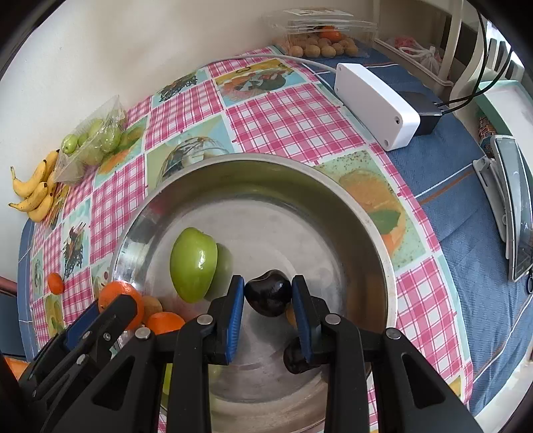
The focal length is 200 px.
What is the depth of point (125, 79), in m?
0.252
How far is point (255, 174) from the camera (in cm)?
16.3
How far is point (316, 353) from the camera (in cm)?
6.4
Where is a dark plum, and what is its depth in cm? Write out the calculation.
Pixel: (268, 293)
Opposite edges: (249, 305), (291, 284)
Apparent size = √((291 - 249)² + (305 - 284)²) = 47 px
True size ≈ 2.8 cm
Depth = focal length · true size / apparent size = 200 · 2.8 / 47 = 11.9 cm
